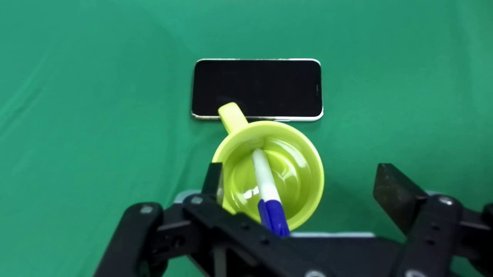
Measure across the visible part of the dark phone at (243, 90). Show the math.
Physical span: about 14.7 cm
Opposite edges: (192, 90), (321, 90)
Span in pixels = 321 - 192 = 129 px
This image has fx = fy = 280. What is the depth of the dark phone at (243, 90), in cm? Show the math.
Depth = focal length * physical span / span in pixels = 280 * 14.7 / 129 = 31.9 cm
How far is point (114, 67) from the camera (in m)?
0.342
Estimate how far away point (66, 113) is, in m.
0.330
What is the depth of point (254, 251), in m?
0.080
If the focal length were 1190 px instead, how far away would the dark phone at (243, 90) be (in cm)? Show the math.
Depth = focal length * physical span / span in pixels = 1190 * 14.7 / 129 = 135.6 cm
